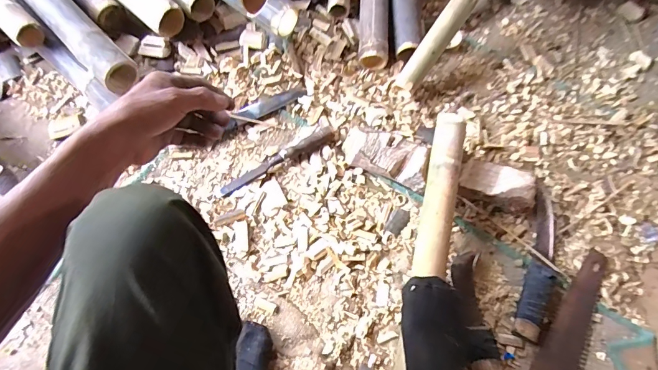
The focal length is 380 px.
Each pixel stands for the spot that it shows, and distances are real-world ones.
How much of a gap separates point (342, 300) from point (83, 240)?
44.0cm

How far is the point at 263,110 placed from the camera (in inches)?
28.93

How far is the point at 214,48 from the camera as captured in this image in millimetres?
768

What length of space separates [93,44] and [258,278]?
1.580ft

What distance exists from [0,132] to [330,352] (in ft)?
2.342

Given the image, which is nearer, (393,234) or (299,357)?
(299,357)

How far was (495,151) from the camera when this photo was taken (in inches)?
29.41

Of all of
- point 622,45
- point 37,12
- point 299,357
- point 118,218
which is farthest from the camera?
point 622,45

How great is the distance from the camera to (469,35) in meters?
0.845

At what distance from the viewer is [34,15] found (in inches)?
25.81

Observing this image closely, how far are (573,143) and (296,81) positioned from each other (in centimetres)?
56.6

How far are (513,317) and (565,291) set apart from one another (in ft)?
0.342

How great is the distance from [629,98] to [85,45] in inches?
41.85

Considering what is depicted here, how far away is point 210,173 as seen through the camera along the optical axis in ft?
2.255

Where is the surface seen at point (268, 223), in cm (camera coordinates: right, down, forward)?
(-10.7, 6.8, 66.2)

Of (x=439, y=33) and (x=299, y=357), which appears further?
(x=439, y=33)

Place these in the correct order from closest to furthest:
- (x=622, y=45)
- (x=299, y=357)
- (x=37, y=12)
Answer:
(x=299, y=357) → (x=37, y=12) → (x=622, y=45)

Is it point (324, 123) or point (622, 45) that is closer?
point (324, 123)

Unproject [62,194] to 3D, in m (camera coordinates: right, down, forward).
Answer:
(-0.233, 0.008, 0.322)

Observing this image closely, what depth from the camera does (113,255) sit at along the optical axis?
0.856 ft

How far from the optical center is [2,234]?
292 millimetres

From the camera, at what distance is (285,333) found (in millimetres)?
606

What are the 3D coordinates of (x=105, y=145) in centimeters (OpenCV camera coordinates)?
(-20.6, -3.6, 34.0)
